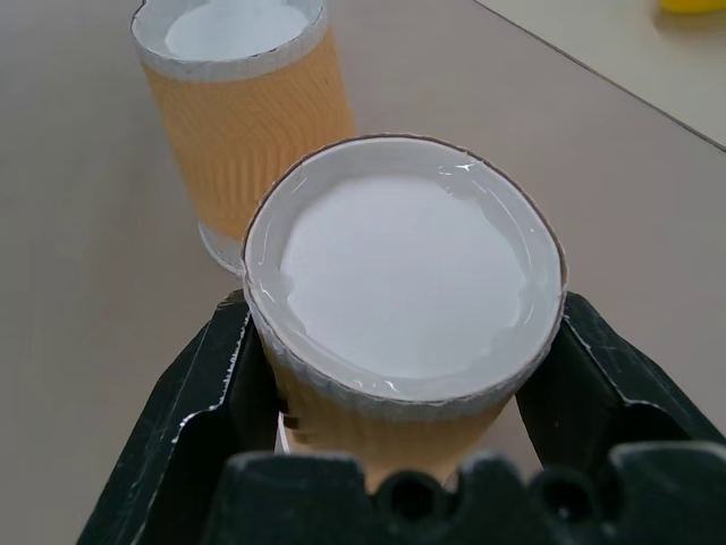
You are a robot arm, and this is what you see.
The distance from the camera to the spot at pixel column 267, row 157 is 0.132 metres.
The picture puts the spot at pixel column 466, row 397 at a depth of 0.061 metres.
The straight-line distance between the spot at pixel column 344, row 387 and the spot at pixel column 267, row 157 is 0.090 metres.
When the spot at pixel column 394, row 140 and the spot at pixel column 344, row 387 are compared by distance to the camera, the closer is the spot at pixel column 344, row 387.
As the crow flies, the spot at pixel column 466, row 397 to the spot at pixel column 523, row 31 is 0.265 metres.
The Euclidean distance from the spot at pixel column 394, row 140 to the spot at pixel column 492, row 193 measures 0.020 metres.
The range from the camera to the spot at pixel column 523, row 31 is 0.259 metres.
